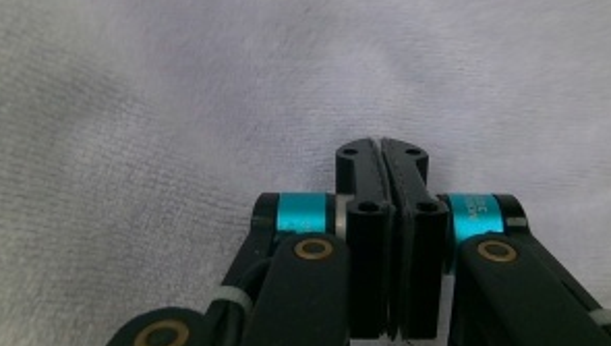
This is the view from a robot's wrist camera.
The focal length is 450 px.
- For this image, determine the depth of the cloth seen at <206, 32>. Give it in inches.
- 5.7 inches
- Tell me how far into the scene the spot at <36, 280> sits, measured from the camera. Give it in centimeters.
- 13.0 centimeters
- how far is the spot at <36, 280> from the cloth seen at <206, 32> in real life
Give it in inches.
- 3.4 inches
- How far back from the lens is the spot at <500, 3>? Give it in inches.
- 5.8 inches
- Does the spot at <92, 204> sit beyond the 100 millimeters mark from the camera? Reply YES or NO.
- YES
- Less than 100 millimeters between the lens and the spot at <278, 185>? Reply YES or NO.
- NO
